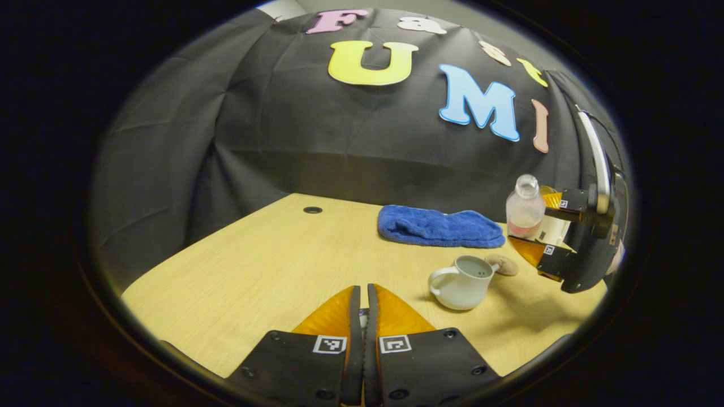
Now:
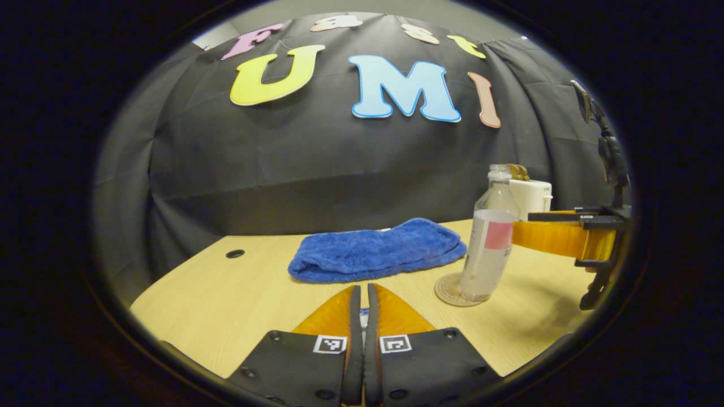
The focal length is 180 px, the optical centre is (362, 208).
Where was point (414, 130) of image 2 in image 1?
[483, 140]
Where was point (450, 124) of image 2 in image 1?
[510, 142]
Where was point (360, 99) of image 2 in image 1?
[447, 104]
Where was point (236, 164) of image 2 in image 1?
[327, 132]
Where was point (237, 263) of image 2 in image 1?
[319, 218]
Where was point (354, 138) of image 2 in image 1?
[437, 135]
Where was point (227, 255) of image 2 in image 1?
[305, 210]
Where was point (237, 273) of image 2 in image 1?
[322, 227]
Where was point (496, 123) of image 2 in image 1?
[545, 149]
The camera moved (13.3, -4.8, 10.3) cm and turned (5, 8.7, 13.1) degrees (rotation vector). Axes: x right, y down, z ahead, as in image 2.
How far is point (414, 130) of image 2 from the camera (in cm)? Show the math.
Same point in image 1: (483, 140)
Lens distortion: too large to triangulate
Estimated depth ≈ 52.1 cm
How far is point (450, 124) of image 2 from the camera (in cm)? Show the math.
Same point in image 1: (510, 142)
Lens distortion: too large to triangulate
Estimated depth ≈ 52.1 cm
